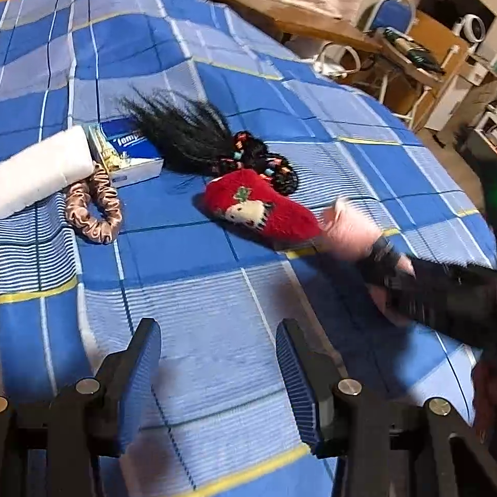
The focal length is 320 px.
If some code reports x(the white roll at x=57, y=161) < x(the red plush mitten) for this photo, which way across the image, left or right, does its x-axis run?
Right
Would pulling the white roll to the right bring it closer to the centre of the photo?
Yes
